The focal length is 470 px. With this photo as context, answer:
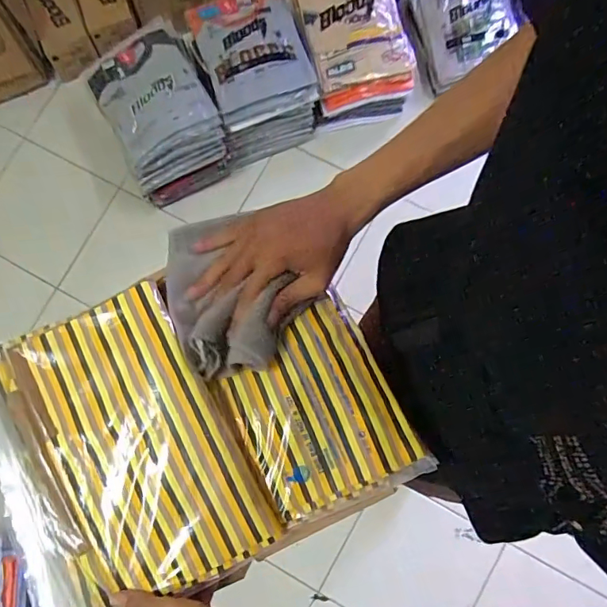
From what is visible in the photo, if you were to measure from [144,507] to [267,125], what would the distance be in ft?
4.29

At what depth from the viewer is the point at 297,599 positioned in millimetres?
1221

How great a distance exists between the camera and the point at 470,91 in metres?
0.44

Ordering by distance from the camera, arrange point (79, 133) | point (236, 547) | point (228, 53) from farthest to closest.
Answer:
point (79, 133) → point (228, 53) → point (236, 547)

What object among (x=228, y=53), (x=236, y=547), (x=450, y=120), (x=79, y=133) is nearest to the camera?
(x=236, y=547)

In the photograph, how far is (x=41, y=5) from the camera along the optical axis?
1660mm

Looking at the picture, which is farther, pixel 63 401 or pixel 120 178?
pixel 120 178

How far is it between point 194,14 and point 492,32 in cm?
90.5

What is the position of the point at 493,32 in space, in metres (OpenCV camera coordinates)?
(0.568, -0.799, 1.657)

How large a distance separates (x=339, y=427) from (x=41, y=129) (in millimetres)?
1654

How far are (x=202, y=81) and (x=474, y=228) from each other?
1.21 m

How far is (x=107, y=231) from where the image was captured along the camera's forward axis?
1.59m

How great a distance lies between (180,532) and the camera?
0.38 m

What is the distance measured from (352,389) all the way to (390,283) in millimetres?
182

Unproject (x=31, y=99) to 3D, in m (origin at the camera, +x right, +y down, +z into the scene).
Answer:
(-0.946, -0.682, 1.674)

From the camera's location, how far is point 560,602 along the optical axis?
117.0cm

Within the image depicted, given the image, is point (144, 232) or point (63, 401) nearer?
point (63, 401)

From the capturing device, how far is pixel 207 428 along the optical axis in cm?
41.4

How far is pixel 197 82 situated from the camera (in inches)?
56.49

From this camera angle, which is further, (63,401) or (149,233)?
(149,233)

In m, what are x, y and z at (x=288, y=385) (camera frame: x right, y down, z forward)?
(-0.016, 0.082, 0.443)

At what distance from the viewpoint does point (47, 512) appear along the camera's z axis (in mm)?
394

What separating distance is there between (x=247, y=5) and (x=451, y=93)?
4.134 ft
